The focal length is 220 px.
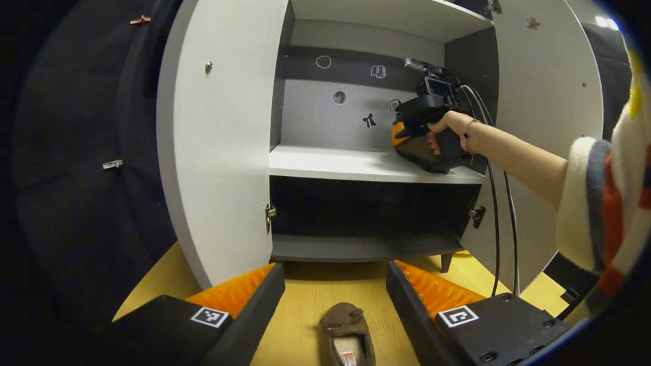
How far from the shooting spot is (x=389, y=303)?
423mm

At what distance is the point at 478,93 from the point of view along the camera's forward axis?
0.407 meters

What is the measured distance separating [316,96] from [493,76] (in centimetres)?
48.5

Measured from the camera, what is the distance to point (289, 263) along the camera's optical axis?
0.549 meters

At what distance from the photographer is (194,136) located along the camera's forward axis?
0.130 metres

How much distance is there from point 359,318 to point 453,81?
735 millimetres

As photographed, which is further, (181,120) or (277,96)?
(277,96)

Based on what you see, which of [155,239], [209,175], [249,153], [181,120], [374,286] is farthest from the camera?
[155,239]

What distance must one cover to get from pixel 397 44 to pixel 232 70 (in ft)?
1.924

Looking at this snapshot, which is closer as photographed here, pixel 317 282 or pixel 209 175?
pixel 209 175

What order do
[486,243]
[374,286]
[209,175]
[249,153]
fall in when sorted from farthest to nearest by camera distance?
[374,286]
[486,243]
[249,153]
[209,175]

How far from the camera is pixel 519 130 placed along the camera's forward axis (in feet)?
0.947

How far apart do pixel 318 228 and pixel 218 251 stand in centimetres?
35.2

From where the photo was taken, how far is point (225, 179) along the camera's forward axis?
0.644ft

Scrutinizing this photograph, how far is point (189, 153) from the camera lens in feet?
0.420

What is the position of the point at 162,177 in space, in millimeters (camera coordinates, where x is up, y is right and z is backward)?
(2, -108, -116)

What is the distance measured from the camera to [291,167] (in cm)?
38.5

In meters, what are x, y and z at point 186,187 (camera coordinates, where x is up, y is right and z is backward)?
(-0.006, -0.095, -0.129)

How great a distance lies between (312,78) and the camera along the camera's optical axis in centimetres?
56.0

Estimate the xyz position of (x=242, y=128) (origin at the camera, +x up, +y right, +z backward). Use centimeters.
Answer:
(6.6, -9.3, -22.2)

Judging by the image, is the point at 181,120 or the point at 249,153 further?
the point at 249,153

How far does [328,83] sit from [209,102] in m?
0.505

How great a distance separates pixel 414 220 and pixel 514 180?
0.318 meters
